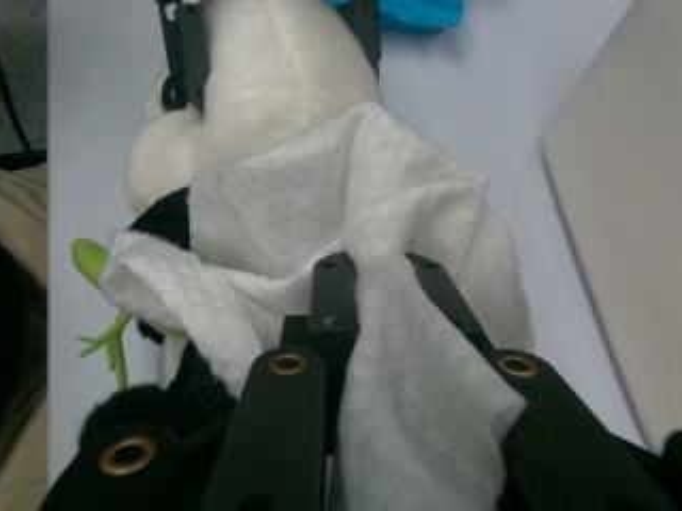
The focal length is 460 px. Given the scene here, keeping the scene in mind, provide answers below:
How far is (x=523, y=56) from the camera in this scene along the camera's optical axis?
1.256ft

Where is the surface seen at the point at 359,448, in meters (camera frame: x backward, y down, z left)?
(-0.063, 0.026, -0.002)

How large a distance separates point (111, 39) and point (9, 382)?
0.882ft

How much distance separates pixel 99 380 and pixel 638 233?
29.5 cm

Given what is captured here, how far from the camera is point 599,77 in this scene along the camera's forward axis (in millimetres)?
264

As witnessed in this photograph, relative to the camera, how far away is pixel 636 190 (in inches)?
9.62

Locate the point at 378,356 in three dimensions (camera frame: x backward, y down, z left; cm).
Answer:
(-7.6, 1.7, -0.6)

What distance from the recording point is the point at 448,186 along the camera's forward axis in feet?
0.425

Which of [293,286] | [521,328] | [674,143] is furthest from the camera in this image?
[674,143]

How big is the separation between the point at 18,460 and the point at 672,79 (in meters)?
0.454

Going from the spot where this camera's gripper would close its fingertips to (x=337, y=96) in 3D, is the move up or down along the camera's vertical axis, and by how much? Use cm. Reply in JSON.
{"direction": "up", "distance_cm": 6.3}

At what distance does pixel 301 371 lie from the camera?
0.233 feet

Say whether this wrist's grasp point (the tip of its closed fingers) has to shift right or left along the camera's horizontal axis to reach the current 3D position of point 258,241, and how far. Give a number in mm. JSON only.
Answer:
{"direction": "left", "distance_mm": 29}

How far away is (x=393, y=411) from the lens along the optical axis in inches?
2.65

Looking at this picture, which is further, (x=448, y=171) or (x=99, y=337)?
(x=99, y=337)

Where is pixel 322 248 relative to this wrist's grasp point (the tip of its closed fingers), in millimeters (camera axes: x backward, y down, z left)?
(-18, -9, 11)

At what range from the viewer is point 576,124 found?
11.39 inches

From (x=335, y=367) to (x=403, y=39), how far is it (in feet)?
1.170

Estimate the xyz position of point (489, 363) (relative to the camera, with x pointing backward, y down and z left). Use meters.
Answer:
(-0.074, 0.017, -0.023)

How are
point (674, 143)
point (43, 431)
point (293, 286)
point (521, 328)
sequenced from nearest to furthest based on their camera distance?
1. point (293, 286)
2. point (521, 328)
3. point (674, 143)
4. point (43, 431)

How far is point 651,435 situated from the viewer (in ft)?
0.829

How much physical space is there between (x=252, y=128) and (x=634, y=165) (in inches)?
7.99

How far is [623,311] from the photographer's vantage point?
0.263m

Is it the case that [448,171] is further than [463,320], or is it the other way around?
[448,171]

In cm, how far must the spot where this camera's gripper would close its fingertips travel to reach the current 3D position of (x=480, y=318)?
3.7

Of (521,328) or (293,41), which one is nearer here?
(521,328)

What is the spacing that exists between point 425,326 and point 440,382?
0.011m
